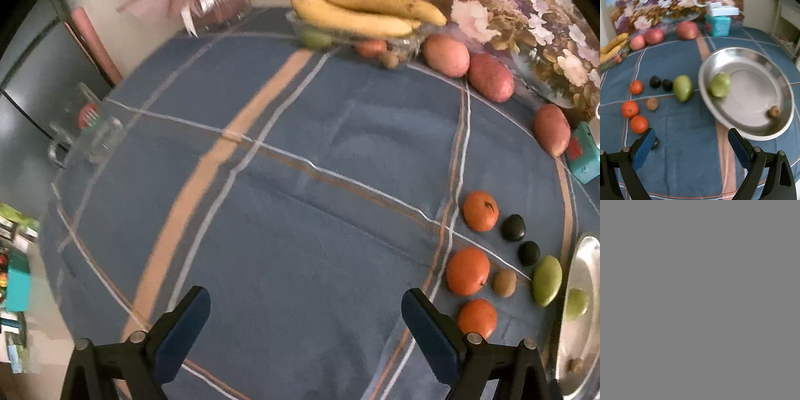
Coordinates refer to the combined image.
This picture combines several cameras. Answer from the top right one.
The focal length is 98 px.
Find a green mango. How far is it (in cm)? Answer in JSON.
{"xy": [682, 88], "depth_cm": 17.1}
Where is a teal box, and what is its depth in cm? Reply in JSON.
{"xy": [718, 25], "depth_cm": 24.8}
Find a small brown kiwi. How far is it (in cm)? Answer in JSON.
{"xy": [774, 111], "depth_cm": 14.0}
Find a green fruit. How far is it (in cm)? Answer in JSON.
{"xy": [720, 85], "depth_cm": 15.3}
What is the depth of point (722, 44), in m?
0.260
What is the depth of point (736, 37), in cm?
28.4
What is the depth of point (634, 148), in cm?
6.7
